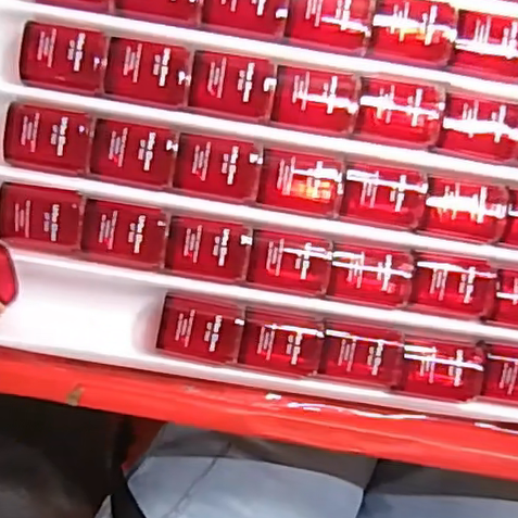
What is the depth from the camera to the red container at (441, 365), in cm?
34.8
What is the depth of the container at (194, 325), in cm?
34.2
